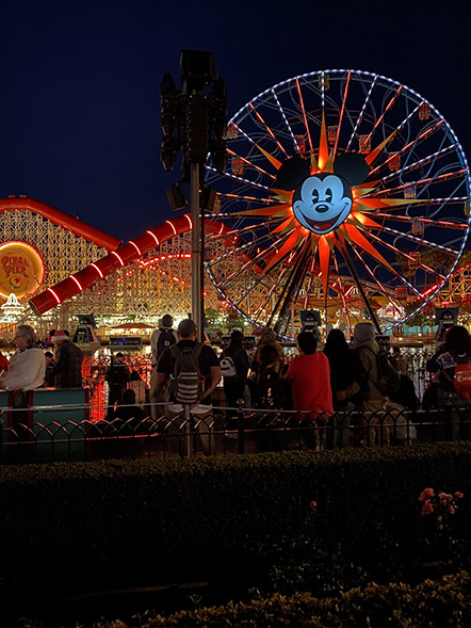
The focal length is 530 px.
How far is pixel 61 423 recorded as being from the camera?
5520 mm

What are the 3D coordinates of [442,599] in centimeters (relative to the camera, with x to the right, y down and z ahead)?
(80, 110, 202)

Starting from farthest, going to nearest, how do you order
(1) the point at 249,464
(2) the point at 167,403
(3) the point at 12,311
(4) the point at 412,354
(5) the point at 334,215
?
(3) the point at 12,311
(5) the point at 334,215
(4) the point at 412,354
(2) the point at 167,403
(1) the point at 249,464

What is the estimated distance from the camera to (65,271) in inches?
1245

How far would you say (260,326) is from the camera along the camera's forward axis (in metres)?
18.2

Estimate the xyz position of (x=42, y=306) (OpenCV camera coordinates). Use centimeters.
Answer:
(-892, -34, 2435)

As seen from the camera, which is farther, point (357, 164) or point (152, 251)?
point (152, 251)

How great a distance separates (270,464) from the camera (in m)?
3.53

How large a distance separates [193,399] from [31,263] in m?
29.1

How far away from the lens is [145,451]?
6.76 meters

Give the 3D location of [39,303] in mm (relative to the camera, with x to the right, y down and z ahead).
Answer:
(-9046, -493, 24412)

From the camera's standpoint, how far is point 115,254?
2716 centimetres

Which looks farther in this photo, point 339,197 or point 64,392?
point 339,197

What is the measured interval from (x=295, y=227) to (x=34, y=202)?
65.2 ft

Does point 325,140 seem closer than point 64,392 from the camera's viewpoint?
No

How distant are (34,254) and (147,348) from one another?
8.81m

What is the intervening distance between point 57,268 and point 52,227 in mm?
2411

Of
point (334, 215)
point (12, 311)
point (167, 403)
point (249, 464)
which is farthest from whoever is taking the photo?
point (12, 311)

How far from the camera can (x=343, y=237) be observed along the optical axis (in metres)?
16.5

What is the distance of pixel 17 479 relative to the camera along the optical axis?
129 inches

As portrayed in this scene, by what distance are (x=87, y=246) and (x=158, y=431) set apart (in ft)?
92.9

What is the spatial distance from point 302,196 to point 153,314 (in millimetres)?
16936

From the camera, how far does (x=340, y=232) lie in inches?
646
